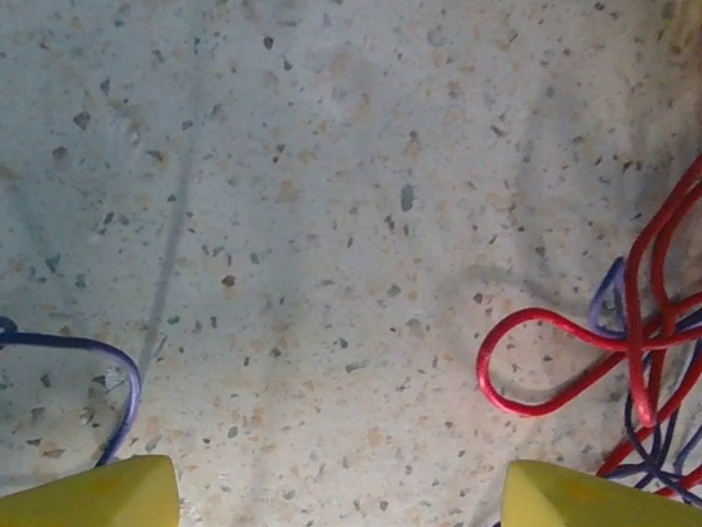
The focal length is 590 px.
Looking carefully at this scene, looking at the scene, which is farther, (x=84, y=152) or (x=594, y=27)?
(x=594, y=27)

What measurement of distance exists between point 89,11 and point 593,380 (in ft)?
0.451

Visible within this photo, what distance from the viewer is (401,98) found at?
121 mm

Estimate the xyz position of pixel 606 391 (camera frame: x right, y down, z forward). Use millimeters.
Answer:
(67, 33, 153)

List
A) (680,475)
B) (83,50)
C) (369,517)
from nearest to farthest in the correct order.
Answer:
(83,50)
(369,517)
(680,475)

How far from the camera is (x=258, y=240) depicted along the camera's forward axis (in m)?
0.113

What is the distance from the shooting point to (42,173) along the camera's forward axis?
9.7 centimetres

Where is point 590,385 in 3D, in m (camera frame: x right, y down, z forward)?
(0.060, 0.031, 0.148)

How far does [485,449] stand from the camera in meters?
0.140

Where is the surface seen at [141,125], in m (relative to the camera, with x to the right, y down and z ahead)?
(-0.037, -0.024, 0.103)

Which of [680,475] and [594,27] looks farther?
[680,475]

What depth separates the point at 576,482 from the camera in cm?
8.1

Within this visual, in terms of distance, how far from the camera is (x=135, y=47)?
0.101m

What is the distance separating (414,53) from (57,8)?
2.64 inches

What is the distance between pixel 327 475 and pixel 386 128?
0.074 m

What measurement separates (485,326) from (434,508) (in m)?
0.044

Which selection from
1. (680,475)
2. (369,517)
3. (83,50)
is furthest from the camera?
(680,475)

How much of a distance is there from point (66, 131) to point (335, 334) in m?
0.063

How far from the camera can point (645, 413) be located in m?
0.130

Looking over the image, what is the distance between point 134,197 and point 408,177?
0.055m

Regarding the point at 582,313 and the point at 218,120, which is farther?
the point at 582,313

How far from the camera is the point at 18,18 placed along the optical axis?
0.307 feet

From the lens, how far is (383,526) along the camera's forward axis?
0.431 ft
